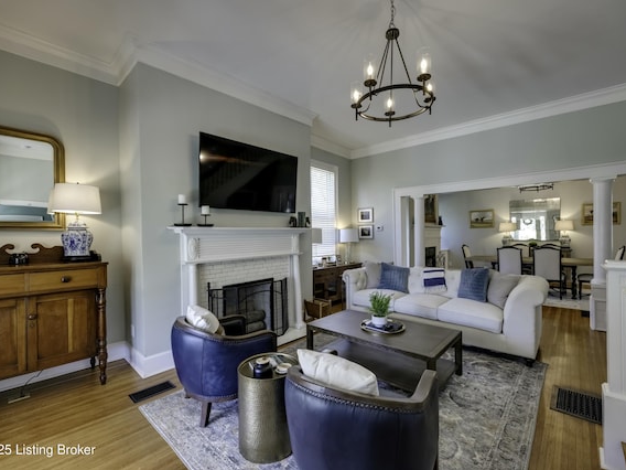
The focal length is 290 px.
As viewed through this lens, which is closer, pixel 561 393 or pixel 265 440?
pixel 265 440

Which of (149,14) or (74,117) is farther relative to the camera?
(74,117)

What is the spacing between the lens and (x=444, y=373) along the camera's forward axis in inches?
102

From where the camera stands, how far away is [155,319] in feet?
9.87

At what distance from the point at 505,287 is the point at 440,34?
2.79 meters

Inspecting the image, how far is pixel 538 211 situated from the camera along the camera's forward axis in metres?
7.58

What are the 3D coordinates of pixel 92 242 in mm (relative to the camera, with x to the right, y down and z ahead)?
(-2173, 70, 2936)

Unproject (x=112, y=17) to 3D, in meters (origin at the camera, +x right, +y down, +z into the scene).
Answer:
(-1.70, -1.86, 2.53)

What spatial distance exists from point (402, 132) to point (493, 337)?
12.2 feet

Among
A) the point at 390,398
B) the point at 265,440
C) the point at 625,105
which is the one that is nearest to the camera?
the point at 390,398

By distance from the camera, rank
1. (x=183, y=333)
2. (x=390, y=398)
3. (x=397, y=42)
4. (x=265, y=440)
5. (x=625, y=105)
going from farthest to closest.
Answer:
1. (x=625, y=105)
2. (x=397, y=42)
3. (x=183, y=333)
4. (x=265, y=440)
5. (x=390, y=398)

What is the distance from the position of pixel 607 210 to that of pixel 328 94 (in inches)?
166

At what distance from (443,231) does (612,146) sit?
5723mm

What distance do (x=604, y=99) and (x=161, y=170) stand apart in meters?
5.62

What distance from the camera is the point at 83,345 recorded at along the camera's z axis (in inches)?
108

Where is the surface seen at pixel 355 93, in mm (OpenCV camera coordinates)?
(355, -1168, 2366)

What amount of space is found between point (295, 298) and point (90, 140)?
3027mm

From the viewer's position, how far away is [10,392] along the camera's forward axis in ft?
8.80

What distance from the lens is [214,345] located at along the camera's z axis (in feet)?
6.70

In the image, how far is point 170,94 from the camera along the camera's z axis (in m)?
3.12

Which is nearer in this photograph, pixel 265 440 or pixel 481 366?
pixel 265 440

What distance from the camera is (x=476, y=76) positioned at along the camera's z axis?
3.40 m

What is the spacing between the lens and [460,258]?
29.4 feet
